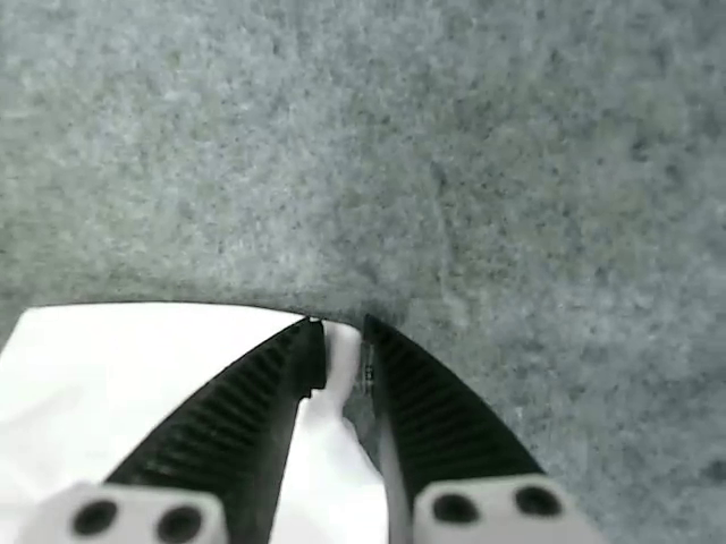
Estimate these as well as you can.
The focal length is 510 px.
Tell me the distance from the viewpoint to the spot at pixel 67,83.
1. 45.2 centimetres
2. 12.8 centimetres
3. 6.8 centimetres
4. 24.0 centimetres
2
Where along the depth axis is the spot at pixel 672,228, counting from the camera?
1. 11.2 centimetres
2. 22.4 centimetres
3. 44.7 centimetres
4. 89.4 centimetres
1
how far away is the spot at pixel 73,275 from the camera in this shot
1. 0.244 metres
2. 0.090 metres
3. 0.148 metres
3
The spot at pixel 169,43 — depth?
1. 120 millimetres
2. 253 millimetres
1
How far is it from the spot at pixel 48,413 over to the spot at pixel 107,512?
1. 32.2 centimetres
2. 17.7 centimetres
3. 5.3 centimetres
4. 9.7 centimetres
4
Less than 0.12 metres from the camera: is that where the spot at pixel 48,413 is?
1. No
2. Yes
1
